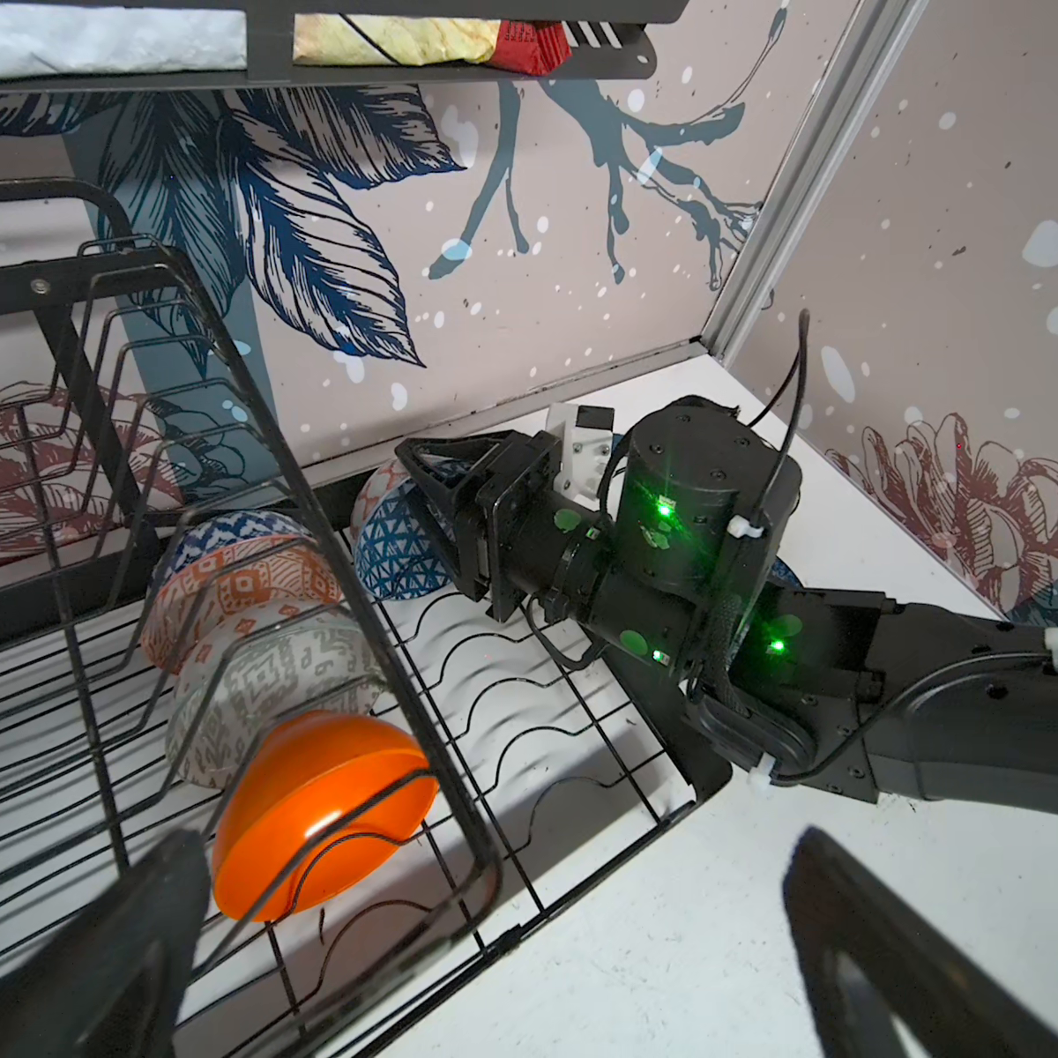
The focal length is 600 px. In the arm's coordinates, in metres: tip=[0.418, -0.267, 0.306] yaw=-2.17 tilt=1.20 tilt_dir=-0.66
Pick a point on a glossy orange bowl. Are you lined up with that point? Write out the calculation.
Glossy orange bowl: at (333, 758)
Going straight down, the gripper lands at: (392, 1016)
Gap right in the image: about -0.040 m
Gap up in the image: about 0.079 m
Image right, in the arm's axes = (cos(yaw), sin(yaw)) = (cos(-2.17), sin(-2.17)) = (-0.564, -0.826)
Image up, in the arm's axes = (-sin(yaw), cos(yaw)) = (0.826, -0.564)
Move = gap right * image right + gap up * image up = -0.040 * (-0.564, -0.826) + 0.079 * (0.826, -0.564) = (0.088, -0.012) m
New position = tip + move = (0.418, -0.267) + (0.088, -0.012) = (0.506, -0.279) m
Length of the move = sqrt(0.088^2 + (-0.012)^2) = 0.089 m
Lined up (within 0.02 m)? 0.089 >= 0.02, so no
